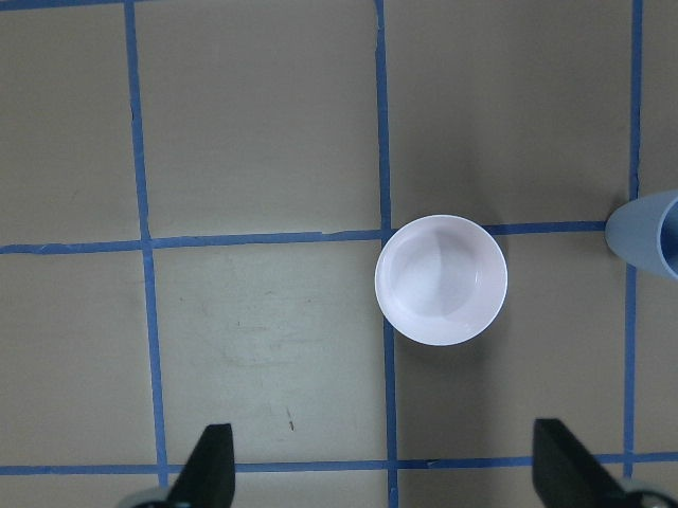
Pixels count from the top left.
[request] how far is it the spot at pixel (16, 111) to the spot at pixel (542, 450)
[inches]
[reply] Just about 21.7 inches.
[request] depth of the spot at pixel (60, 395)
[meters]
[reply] 0.510 meters from the camera.
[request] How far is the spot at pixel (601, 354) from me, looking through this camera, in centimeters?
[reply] Maybe 48.7 centimeters.
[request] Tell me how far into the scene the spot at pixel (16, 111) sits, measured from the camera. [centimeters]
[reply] Somewhere near 48.4 centimeters.
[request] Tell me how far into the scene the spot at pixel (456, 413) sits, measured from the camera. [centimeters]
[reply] Roughly 49.8 centimeters.
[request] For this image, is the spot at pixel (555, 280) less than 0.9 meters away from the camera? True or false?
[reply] true
